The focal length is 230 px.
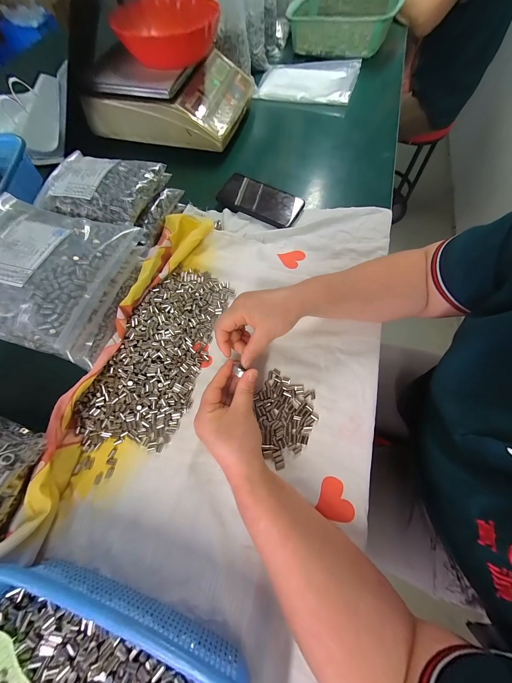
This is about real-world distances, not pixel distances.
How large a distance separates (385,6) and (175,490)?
4.221 feet

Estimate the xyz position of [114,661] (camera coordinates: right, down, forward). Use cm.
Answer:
(-11.7, 26.4, 18.8)

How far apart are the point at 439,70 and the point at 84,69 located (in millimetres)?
1184

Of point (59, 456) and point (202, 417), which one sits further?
point (59, 456)

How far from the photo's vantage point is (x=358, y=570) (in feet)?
0.654

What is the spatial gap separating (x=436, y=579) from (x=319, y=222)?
23.06 inches

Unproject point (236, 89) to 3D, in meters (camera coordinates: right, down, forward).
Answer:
(-0.046, -0.593, 0.534)

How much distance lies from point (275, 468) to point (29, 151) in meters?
0.834

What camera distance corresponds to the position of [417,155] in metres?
1.151

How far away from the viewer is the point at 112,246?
11.85 inches

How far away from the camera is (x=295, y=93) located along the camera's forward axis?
603mm

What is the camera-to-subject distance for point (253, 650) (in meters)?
0.215

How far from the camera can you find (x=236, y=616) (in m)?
0.224

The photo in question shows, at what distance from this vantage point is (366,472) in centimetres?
26.9

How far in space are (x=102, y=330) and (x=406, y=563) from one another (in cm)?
56.9

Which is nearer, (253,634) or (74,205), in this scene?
(253,634)

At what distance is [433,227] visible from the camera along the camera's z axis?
1509mm

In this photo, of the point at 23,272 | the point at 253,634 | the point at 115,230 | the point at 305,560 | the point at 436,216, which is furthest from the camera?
the point at 436,216

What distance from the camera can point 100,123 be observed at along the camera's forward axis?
504mm

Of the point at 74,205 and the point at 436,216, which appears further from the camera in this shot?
the point at 436,216

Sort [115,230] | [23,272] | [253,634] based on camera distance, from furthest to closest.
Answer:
[115,230], [23,272], [253,634]

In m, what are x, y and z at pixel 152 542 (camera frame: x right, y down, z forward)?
(-0.114, 0.221, 0.250)

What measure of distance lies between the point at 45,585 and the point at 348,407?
0.333 metres
